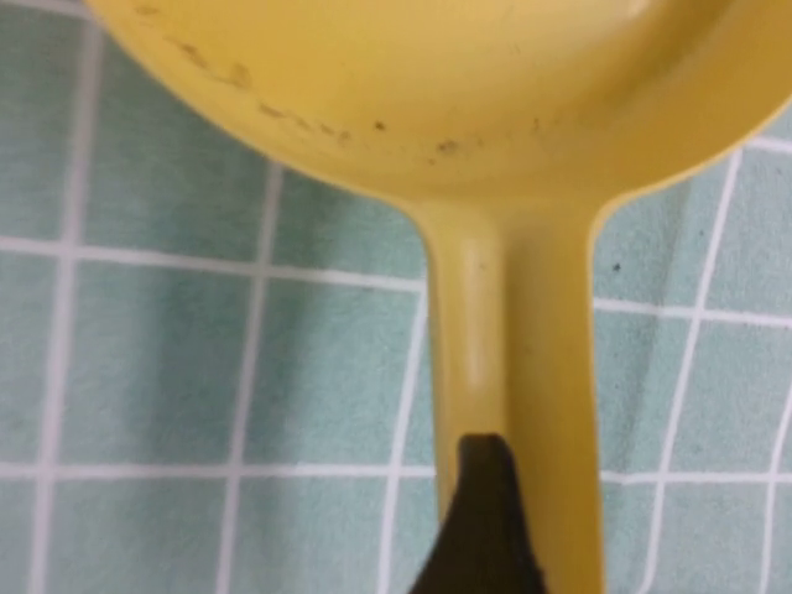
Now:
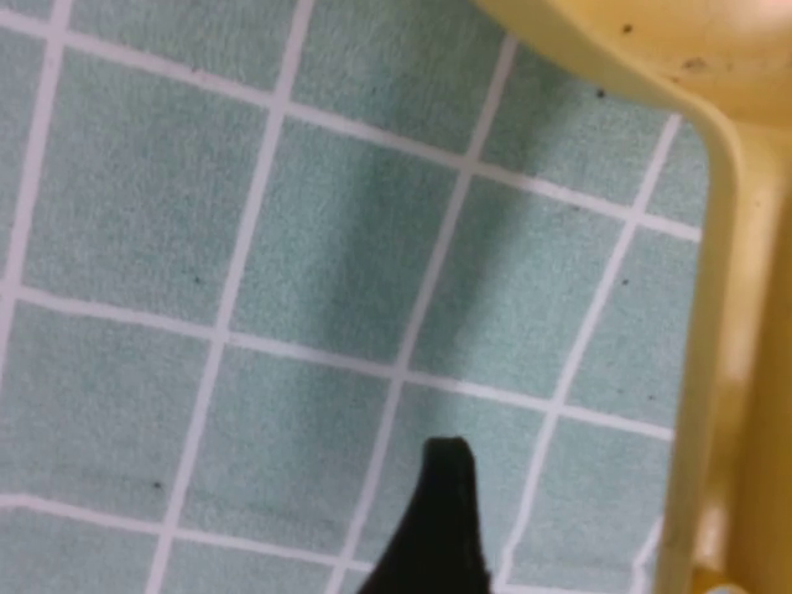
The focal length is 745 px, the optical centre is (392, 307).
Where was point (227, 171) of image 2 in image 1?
[26, 317]
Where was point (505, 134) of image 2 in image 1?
[289, 238]
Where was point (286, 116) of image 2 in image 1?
[77, 260]
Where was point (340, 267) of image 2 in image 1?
[158, 384]
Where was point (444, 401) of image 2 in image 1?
[285, 487]
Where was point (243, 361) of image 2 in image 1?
[77, 491]
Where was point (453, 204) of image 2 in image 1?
[255, 308]
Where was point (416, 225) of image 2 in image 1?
[223, 333]
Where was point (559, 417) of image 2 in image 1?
[401, 479]
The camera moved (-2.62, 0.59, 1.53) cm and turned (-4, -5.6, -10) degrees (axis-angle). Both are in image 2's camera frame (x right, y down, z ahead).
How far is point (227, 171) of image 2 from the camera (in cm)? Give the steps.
Match in image 1: (26, 317)
Lens distortion: small
Without the rotation = (26, 317) rotated by (4, 5.6, 10) degrees = (119, 211)
Parallax in x = 119 − 227 = -108 px
Pixels from centre = 119 − 392 = -273 px
Depth = (focal length × move right − pixels from centre × move ahead) ÷ parallax = (745 × (-2.62) − (-273) × 1.53) ÷ (-108) = (-1951.9 − (-417.69)) ÷ (-108) = -1534.21 ÷ (-108) = 14.2 cm
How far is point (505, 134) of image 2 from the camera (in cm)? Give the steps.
Match in image 1: (289, 238)
Lens distortion: small
Without the rotation = (289, 238) rotated by (4, 5.6, 10) degrees = (380, 175)
Parallax in x = 380 − 505 = -125 px
Pixels from centre = 380 − 392 = -12 px
Depth = (focal length × move right − pixels from centre × move ahead) ÷ parallax = (745 × (-2.62) − (-12) × 1.53) ÷ (-125) = (-1951.9 − (-18.36)) ÷ (-125) = -1933.54 ÷ (-125) = 15.5 cm
